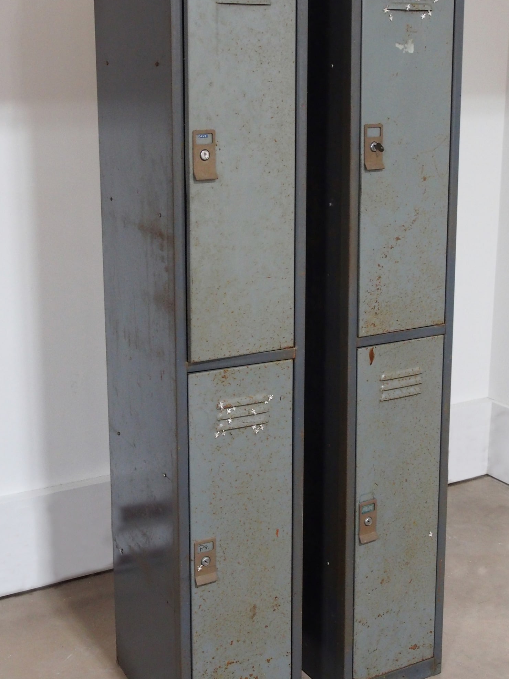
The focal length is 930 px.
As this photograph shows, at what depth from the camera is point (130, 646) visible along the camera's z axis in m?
2.90

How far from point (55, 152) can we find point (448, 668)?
2.18 m

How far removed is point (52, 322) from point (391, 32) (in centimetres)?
162

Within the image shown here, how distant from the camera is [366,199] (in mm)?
2493

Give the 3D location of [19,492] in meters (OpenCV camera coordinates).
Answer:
(-0.86, 0.56, 3.42)

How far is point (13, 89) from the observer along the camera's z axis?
3133mm

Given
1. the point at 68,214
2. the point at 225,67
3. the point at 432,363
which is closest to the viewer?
the point at 225,67

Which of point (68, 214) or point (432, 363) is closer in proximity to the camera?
point (432, 363)

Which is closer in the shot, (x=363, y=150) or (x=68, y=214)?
(x=363, y=150)

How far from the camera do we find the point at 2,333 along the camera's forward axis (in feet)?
10.7

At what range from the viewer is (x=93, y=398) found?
349 cm

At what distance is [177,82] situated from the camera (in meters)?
2.18

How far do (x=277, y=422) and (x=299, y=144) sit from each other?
74cm

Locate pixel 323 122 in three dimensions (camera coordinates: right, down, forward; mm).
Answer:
(189, -594, 2532)

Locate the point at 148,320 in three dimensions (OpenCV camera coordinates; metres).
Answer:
(-0.28, -0.05, 2.47)

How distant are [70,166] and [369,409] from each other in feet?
4.65

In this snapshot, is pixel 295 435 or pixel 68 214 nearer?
pixel 295 435

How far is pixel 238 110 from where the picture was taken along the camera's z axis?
226 cm

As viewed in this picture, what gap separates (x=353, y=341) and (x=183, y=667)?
100 centimetres

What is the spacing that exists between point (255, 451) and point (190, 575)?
1.22 ft

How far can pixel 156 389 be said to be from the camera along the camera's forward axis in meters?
2.48

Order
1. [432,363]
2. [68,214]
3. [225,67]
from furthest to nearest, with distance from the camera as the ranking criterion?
[68,214] > [432,363] > [225,67]

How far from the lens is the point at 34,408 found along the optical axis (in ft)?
11.1
